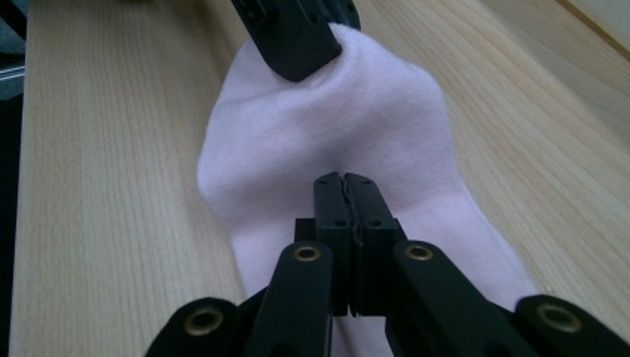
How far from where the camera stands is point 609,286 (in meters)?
0.105

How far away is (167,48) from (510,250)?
17.2 cm

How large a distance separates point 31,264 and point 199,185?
6.7cm

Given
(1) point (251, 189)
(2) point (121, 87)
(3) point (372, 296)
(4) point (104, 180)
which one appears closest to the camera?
(3) point (372, 296)

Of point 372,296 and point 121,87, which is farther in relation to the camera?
point 121,87

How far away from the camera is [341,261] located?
0.071 meters

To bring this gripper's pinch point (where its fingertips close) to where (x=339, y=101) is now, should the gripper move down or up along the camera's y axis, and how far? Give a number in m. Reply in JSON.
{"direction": "up", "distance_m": 0.026}

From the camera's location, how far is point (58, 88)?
144mm

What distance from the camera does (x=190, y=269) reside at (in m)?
0.106

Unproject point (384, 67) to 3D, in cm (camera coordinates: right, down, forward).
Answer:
(1.8, -2.8, 8.3)

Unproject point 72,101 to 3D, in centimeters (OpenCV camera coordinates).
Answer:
(-10.6, -3.3, 14.0)

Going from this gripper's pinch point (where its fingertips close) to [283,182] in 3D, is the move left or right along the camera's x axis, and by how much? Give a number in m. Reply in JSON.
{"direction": "left", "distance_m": 0.018}

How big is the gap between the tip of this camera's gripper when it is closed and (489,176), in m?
0.061

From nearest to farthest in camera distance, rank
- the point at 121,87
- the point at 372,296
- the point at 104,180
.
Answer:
1. the point at 372,296
2. the point at 104,180
3. the point at 121,87

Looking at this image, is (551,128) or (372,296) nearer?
(372,296)

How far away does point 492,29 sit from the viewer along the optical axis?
0.168 m

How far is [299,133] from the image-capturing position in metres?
0.086

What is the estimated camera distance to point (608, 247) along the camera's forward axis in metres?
0.111

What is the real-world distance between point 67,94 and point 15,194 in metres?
0.047

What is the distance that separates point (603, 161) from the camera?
12.9 centimetres

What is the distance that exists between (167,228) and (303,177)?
0.182ft

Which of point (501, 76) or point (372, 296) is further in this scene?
point (501, 76)

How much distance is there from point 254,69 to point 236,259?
5.9 centimetres

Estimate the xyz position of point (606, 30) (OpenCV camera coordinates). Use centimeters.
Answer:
(14.7, -7.4, 16.2)

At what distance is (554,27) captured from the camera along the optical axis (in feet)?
0.555

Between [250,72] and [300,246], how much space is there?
0.204ft

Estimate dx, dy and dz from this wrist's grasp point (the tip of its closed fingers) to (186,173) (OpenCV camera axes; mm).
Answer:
(-58, -8, 11)
